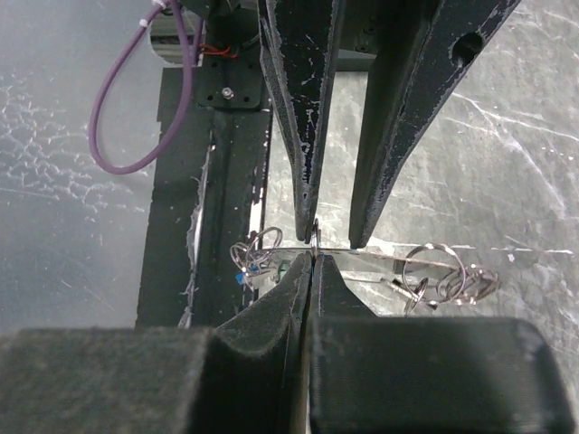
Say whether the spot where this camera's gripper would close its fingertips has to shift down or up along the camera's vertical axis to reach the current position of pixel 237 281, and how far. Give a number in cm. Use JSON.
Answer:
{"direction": "down", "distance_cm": 4.7}

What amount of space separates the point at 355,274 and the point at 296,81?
30.7cm

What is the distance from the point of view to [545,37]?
413 mm

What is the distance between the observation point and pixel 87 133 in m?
0.456

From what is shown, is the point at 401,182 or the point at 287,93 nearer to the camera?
the point at 287,93

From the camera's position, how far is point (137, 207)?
0.432 m

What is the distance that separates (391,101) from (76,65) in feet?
1.551

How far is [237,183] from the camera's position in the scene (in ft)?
1.395

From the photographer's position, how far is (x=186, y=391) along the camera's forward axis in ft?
0.104

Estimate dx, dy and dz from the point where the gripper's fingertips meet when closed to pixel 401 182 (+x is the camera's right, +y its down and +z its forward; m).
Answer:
(0.108, -0.055, 0.255)

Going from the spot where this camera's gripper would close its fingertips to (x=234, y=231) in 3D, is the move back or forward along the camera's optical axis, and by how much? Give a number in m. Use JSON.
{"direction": "forward", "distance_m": 0.267}

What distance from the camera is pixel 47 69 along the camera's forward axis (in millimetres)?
479

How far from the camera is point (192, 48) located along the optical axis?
455 millimetres

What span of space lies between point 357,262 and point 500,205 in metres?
0.161

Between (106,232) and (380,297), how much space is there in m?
0.292

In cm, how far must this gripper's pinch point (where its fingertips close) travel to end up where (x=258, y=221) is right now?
27.0

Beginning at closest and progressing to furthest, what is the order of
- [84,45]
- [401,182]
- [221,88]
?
[401,182] < [221,88] < [84,45]

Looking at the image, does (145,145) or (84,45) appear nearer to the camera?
(145,145)

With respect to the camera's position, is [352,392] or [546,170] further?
[546,170]

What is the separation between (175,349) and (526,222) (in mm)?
429

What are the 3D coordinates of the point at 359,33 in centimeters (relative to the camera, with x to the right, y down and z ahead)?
(2.6, -6.7, 14.0)

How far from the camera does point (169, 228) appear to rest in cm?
42.2

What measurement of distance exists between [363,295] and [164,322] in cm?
20.0

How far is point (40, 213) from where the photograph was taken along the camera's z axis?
445mm

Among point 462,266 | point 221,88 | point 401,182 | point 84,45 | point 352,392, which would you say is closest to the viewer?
point 352,392

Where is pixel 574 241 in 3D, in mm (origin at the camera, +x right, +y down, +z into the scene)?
(290, 25, 369)

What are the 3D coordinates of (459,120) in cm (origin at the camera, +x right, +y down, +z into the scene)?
(18.4, -10.5, 40.8)
